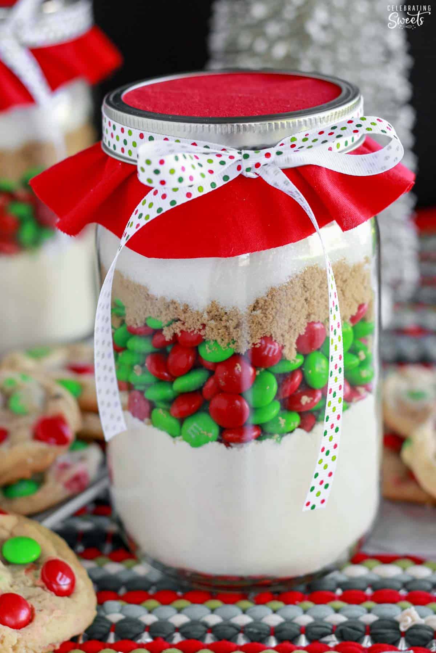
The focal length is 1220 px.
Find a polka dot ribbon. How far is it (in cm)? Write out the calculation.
Pixel: (209, 173)
Endpoints: (242, 151), (304, 506)
Size in pixels = √((304 - 242)² + (506 - 151)²) = 360 px
Physical size ≈ 11.9 cm
Distance = focal length × physical size / size in pixels = 1220 × 11.9 / 360 = 40.3 cm
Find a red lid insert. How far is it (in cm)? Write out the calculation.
Pixel: (232, 95)
Endpoints: (124, 99), (340, 91)
Size in pixels = √((340 - 124)² + (99 - 91)²) = 216 px
Physical size ≈ 7.7 cm
Distance = focal length × physical size / size in pixels = 1220 × 7.7 / 216 = 43.5 cm
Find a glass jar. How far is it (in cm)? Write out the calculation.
Pixel: (242, 395)
Endpoints: (238, 583), (250, 120)
Size in pixels = √((250 - 238)² + (583 - 120)²) = 463 px
Physical size ≈ 16.1 cm
Distance = focal length × physical size / size in pixels = 1220 × 16.1 / 463 = 42.4 cm
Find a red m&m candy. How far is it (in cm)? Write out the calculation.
Pixel: (234, 374)
Endpoints: (216, 378), (255, 369)
Size in pixels = √((255 - 216)² + (378 - 369)²) = 40 px
Physical size ≈ 1.4 cm
Distance = focal length × physical size / size in pixels = 1220 × 1.4 / 40 = 42.7 cm
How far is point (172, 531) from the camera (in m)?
0.441
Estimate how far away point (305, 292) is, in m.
0.411
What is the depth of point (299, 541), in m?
0.437
